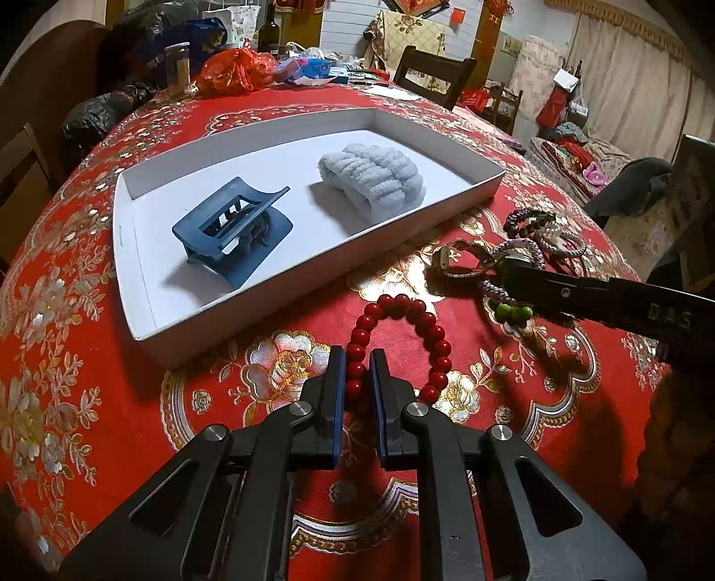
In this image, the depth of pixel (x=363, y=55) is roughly 203 cm.
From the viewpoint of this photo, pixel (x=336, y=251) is 14 cm away.
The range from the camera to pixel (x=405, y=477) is 10 cm.
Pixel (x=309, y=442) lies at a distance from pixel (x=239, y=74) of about 74 cm.
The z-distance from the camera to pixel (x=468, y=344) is 15 cm.
